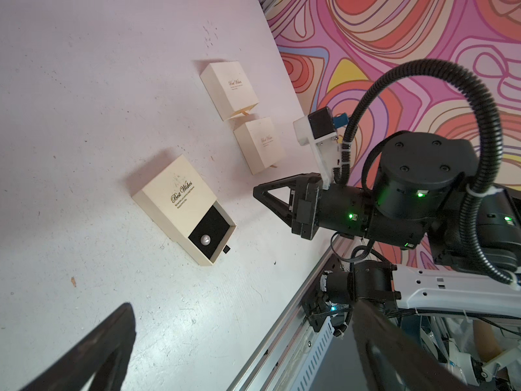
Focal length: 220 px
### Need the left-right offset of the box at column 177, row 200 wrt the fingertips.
It's 3.2 inches to the left.

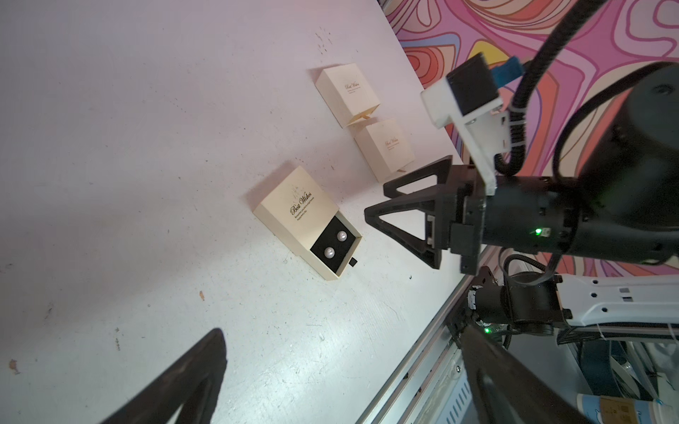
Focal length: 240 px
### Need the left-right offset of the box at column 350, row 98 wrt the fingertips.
It's 0.7 inches to the right.

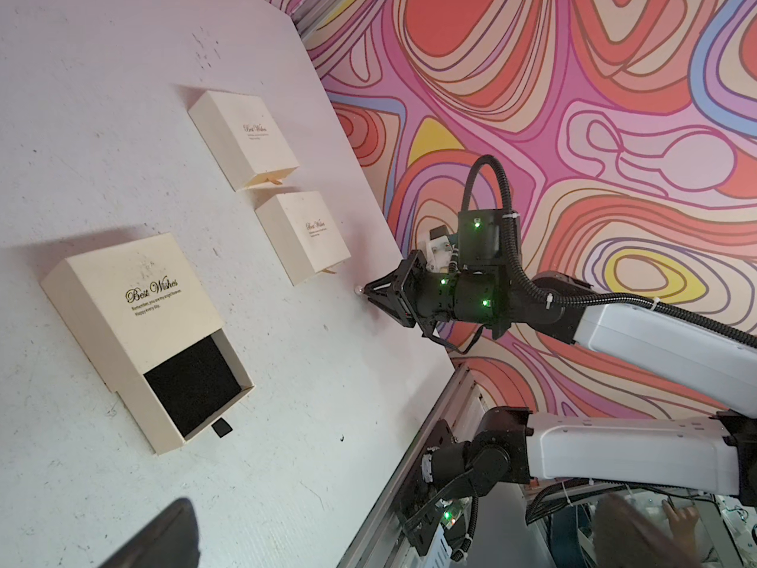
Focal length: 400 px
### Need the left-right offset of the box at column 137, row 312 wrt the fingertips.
It's 6.5 inches to the left.

